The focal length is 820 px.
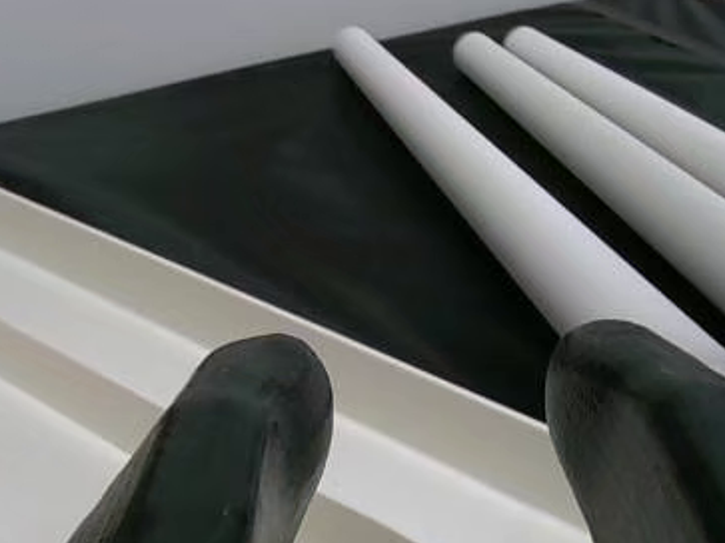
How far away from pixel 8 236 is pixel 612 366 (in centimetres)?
33.3

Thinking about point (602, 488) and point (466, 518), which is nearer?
point (602, 488)

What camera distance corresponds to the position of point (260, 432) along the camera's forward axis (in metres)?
0.072

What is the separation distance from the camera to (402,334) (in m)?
0.338

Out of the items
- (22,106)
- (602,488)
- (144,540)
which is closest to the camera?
(144,540)

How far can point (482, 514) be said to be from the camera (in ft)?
0.791

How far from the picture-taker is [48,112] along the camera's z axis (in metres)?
0.498

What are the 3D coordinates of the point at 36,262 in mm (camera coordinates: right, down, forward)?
(-140, -3, 352)

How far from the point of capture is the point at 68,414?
0.904 feet

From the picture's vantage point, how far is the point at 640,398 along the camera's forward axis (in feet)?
0.255

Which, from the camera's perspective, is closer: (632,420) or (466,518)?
(632,420)

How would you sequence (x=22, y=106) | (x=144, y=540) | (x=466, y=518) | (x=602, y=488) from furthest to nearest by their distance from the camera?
(x=22, y=106) > (x=466, y=518) > (x=602, y=488) > (x=144, y=540)

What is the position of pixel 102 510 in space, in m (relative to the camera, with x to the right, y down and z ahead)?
(-0.022, 0.020, 0.068)

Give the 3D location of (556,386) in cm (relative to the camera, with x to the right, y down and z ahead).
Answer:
(2.4, 1.4, 10.0)

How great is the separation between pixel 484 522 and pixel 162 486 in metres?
0.190

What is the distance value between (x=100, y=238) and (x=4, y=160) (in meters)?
0.165

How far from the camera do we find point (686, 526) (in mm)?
65

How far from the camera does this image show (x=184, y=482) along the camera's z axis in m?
0.064

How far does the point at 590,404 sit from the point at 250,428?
0.128 feet

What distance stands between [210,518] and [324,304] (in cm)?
29.7

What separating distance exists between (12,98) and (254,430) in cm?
44.1

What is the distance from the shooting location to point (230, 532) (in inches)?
2.38
